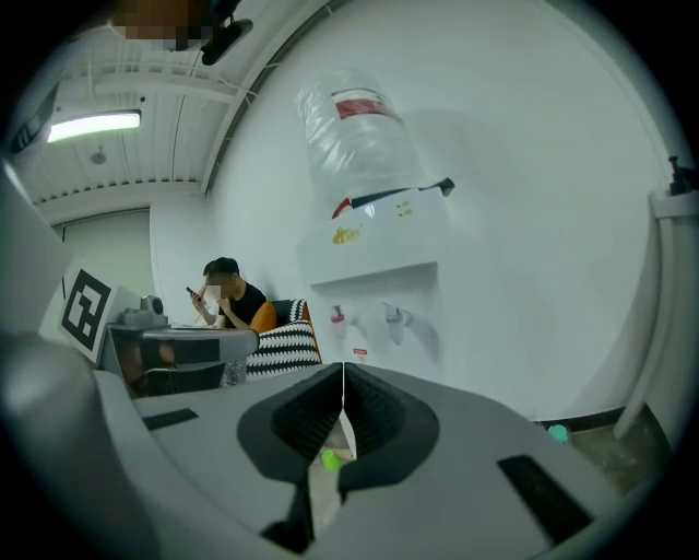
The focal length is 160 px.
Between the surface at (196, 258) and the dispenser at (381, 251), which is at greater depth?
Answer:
The farther one is the surface at (196, 258).
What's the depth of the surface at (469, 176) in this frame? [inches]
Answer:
13.8 in.
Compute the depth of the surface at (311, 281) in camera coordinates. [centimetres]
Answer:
32.8 cm or so.
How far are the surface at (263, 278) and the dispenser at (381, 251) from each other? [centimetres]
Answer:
Just about 120.0 cm.
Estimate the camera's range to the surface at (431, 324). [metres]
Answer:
Maybe 0.236 m.
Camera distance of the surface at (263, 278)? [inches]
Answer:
I'd estimate 47.5 in.
